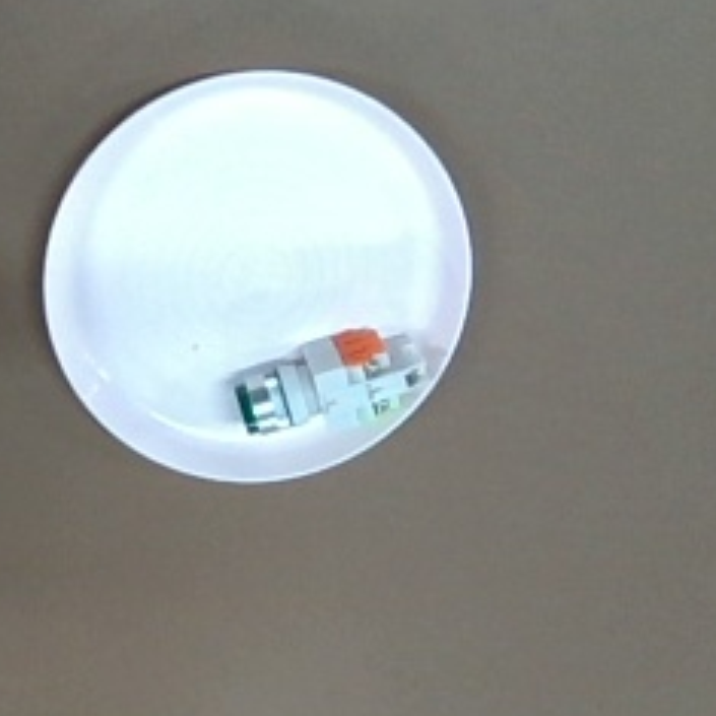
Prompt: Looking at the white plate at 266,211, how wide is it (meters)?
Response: Approximately 0.185 m.

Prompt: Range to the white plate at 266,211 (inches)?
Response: Around 20.0 in.

